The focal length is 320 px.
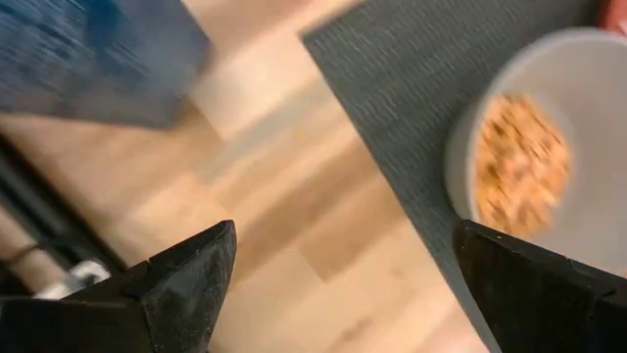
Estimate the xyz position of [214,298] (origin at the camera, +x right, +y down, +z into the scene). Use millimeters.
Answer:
(-29, 33, 89)

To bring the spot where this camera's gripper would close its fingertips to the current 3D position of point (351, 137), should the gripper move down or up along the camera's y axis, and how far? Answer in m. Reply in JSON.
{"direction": "up", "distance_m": 0.052}

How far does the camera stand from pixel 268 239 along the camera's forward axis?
24.1 cm

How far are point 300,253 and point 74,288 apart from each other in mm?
149

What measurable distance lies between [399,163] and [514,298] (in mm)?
184

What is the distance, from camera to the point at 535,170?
24.5cm

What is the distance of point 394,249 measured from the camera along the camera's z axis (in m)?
0.26

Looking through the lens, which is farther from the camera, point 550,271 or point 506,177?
point 506,177

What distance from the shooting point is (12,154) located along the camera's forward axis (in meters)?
0.20

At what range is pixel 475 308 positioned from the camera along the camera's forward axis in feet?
0.92

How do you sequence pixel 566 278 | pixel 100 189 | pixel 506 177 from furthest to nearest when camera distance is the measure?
pixel 506 177, pixel 100 189, pixel 566 278

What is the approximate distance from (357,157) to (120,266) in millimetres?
186

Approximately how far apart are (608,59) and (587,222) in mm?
131

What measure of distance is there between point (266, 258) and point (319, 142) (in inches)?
3.81

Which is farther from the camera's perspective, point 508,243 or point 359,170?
point 359,170

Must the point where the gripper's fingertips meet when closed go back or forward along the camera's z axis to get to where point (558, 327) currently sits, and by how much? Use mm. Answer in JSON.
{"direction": "back", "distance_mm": 43}

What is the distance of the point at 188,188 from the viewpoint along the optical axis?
0.23 m

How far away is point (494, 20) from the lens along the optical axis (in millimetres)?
261

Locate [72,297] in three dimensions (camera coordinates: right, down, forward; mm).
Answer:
(-46, 22, 59)

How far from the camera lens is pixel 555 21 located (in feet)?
0.90

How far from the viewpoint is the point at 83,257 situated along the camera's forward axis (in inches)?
7.99

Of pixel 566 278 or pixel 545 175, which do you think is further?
pixel 545 175

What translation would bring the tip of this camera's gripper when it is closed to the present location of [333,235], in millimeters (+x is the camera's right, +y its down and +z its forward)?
(3, 25, 141)

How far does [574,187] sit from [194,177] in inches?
12.22

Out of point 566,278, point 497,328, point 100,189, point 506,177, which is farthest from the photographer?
point 506,177

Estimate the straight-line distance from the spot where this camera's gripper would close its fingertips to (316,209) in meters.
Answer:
0.14

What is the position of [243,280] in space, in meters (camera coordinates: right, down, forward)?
(-0.055, 0.076, 0.240)
